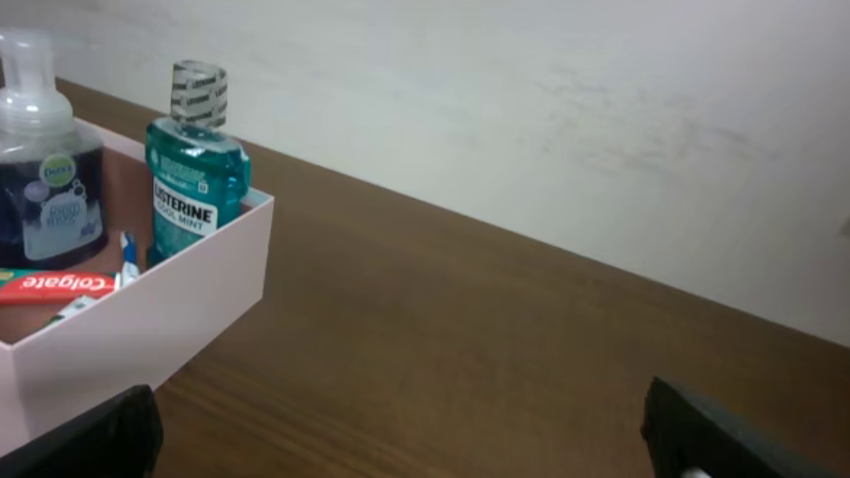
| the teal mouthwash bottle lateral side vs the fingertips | left |
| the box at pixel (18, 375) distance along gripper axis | 7.6 centimetres |
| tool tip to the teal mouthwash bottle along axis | 21.1 centimetres |
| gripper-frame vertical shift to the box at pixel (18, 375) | down: 5.8 centimetres |
